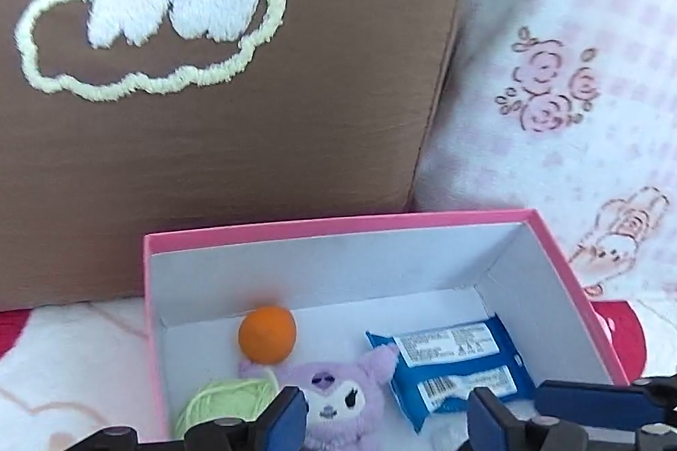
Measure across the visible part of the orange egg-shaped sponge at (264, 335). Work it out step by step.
True size ≈ 4.1 cm
Opposite edges: (237, 335), (296, 335)
Size in pixels = 296 - 237 = 59 px
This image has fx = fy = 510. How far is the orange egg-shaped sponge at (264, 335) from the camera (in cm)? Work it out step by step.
Depth = focal length × true size / size in pixels = 510 × 4.1 / 59 = 35.4 cm
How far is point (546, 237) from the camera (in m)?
0.38
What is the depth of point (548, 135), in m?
0.35
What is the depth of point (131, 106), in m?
0.24
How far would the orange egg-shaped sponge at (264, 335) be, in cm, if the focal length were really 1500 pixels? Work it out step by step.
Depth = focal length × true size / size in pixels = 1500 × 4.1 / 59 = 104.2 cm
